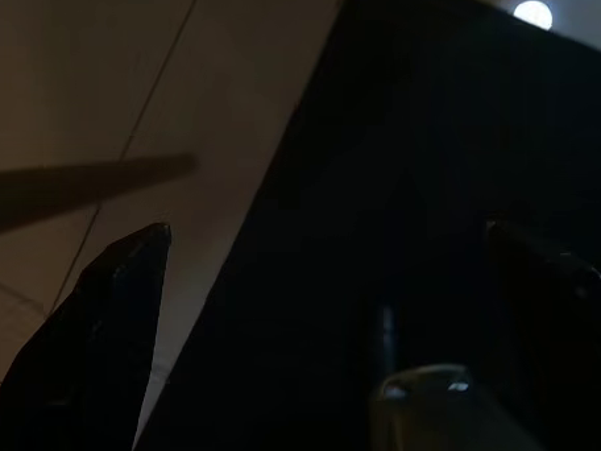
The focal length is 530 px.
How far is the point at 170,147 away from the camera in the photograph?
0.687 metres

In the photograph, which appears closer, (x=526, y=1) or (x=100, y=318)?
(x=100, y=318)

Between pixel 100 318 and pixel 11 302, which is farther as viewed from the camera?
pixel 11 302

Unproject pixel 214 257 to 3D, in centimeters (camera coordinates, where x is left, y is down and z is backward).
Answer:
(10.8, 4.0, -67.3)

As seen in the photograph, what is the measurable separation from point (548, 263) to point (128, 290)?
0.070 m

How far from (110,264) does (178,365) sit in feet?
2.027

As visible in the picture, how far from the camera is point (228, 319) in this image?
666 millimetres

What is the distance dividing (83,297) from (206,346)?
0.608 metres

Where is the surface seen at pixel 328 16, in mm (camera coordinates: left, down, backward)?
(-37, -271, -673)

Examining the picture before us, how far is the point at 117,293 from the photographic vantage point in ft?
0.274

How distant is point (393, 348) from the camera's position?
64.8cm

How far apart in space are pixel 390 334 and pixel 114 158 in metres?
0.419

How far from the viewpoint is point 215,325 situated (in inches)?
26.28

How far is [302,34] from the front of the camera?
0.675 metres

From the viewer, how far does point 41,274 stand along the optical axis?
27.32 inches

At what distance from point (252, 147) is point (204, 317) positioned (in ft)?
0.728

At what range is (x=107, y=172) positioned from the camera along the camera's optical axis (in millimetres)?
467

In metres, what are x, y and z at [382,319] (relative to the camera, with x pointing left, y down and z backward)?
(-0.100, 0.113, -0.651)

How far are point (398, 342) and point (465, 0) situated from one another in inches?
17.04

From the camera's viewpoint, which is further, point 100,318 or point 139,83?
point 139,83

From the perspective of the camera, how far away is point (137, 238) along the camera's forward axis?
10.3 cm
